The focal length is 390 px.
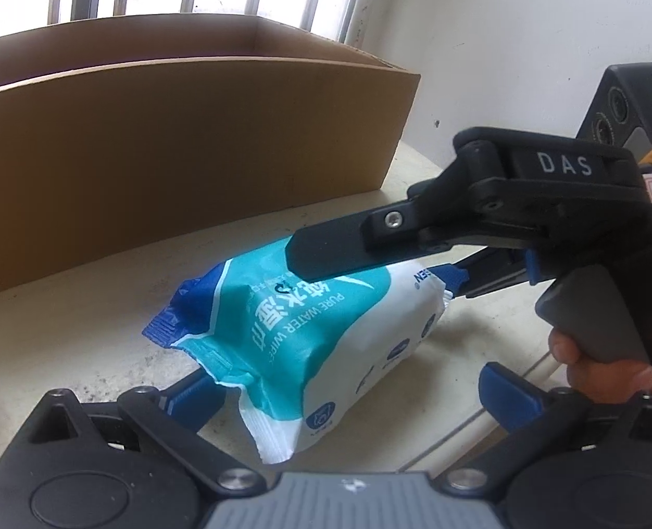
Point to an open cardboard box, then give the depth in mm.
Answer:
(141, 154), 220 mm

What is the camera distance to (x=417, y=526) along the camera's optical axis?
0.162ft

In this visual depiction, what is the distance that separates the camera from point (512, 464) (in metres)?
0.063

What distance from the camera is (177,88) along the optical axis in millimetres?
208

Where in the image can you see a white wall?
[558, 25]

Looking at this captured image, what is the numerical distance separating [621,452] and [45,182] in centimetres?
27.1

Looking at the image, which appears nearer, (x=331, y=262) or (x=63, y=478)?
(x=63, y=478)

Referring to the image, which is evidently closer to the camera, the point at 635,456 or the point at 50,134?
the point at 635,456

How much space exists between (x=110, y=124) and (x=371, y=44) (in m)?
0.904

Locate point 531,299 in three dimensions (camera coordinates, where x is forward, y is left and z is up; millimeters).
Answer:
(275, -156, -26)

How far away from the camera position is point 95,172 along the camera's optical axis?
0.675ft

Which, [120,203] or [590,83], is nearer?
[120,203]

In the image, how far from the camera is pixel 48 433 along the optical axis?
2.95 inches

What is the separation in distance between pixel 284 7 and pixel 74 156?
2.439 feet

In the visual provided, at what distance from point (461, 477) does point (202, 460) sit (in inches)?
1.95

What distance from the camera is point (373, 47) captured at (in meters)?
0.926

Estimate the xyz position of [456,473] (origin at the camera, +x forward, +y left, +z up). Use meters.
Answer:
(0.062, -0.023, -0.038)

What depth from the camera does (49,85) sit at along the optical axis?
156 millimetres

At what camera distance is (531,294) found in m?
0.279
